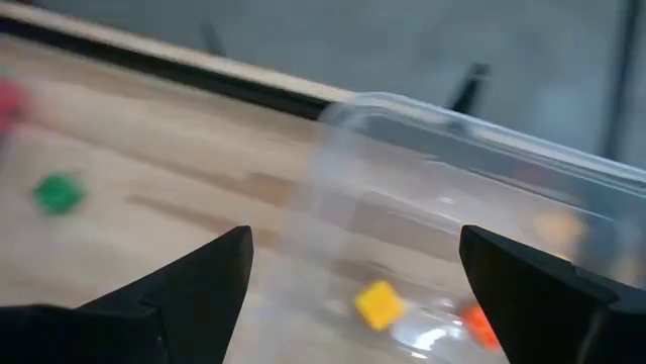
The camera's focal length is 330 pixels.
For the fingers to line up with the green block, the hand should shift 0.294 meters to the left.
To center on the small yellow cube, the arm must translate right.
The approach depth from the fingertips to the green block is about 0.217 meters.
Along the tool axis, the small yellow cube sits beyond the tool tip by 0.124 meters.
